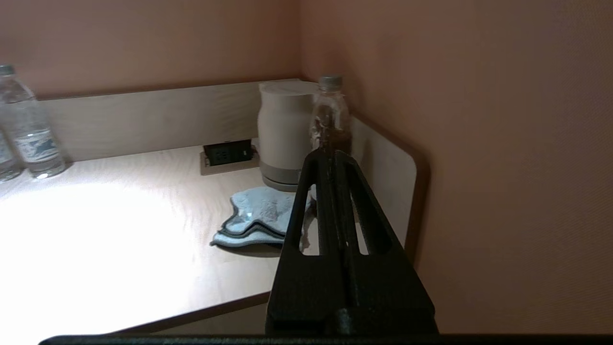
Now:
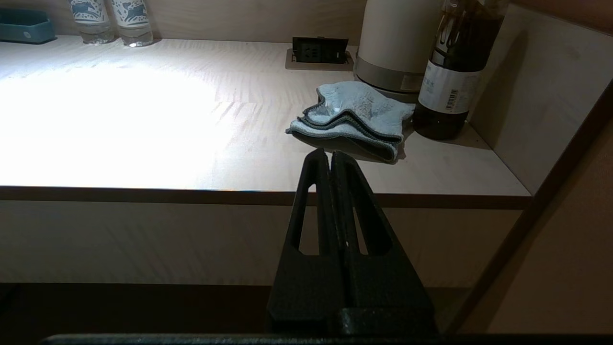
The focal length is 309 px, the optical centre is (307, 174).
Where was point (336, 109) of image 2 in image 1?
[249, 214]
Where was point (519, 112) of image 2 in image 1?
[380, 195]
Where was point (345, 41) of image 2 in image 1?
[248, 140]
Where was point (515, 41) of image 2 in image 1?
[364, 145]
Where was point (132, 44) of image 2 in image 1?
[42, 175]
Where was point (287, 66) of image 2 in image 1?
[202, 172]
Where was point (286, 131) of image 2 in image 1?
[210, 244]
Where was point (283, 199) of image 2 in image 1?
[217, 311]
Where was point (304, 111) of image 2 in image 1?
[223, 224]
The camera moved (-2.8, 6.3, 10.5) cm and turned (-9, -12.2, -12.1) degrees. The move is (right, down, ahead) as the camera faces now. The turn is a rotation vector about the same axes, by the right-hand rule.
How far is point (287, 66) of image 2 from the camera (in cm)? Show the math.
Same point in image 1: (202, 172)
Lens distortion: small
With the camera's turn undone = (202, 172) rotated by (9, 12.2, 12.1) degrees = (278, 110)
Parallax in y = 110 - 66 = 44 px
Pixels from centre = 110 - 174 = -64 px
Depth = (focal length * move down - pixels from centre * move ahead) / parallax = (309 * 6.3 - (-64) * 10.5) / 44 = (1946.7 - (-672)) / 44 = 2618.7 / 44 = 59.5 cm
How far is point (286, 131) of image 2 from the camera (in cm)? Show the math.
Same point in image 1: (210, 244)
Lens distortion: small
With the camera's turn undone = (210, 244) rotated by (9, 12.2, 12.1) degrees = (273, 179)
Parallax in y = 179 - 131 = 48 px
Pixels from centre = 179 - 174 = 5 px
Depth = (focal length * move down - pixels from centre * move ahead) / parallax = (309 * 6.3 - 5 * 10.5) / 48 = (1946.7 - 52.5) / 48 = 1894.2 / 48 = 39.5 cm
